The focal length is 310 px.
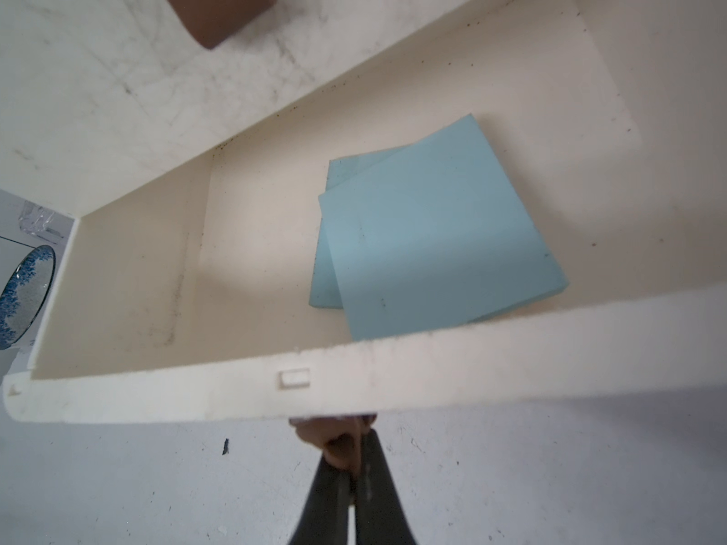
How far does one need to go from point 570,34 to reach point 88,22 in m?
0.164

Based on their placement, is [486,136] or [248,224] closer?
[486,136]

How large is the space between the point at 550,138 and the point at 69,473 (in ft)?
1.570

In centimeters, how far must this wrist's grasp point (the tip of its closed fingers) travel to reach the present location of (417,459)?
11.8

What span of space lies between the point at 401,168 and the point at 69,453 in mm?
433

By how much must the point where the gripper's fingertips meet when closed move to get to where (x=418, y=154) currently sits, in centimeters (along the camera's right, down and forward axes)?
(2.6, -9.7, 3.4)

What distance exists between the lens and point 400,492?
0.188 metres

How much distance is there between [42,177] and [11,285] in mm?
432

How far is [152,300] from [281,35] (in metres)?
0.125

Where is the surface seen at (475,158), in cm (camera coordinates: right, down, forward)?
(4.2, -4.1, 11.8)

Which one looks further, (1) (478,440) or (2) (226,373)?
(1) (478,440)

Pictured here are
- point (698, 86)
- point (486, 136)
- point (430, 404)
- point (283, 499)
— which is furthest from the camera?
point (283, 499)

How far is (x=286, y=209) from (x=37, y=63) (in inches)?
3.75

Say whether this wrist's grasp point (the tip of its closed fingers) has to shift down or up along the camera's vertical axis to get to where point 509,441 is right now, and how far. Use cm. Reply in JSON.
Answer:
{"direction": "down", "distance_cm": 4.0}

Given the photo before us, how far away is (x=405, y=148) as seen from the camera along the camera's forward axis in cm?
13.2

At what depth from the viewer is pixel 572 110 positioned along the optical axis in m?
0.118

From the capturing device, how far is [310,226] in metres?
0.150

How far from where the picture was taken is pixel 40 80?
86 mm

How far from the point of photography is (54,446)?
0.322m

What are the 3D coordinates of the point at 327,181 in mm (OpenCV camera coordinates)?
(-18, -42, 152)

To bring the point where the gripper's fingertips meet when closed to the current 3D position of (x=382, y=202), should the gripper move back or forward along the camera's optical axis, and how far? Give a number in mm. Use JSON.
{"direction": "forward", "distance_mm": 33}

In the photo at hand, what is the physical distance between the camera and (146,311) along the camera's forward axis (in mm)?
142

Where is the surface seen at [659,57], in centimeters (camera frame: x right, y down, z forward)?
(9.4, -6.4, 10.0)

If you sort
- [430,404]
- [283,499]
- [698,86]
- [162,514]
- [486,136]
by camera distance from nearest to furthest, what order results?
1. [430,404]
2. [698,86]
3. [486,136]
4. [283,499]
5. [162,514]

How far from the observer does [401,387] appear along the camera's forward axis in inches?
2.56

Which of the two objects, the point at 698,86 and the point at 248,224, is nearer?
the point at 698,86

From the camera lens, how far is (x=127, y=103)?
9.5 cm
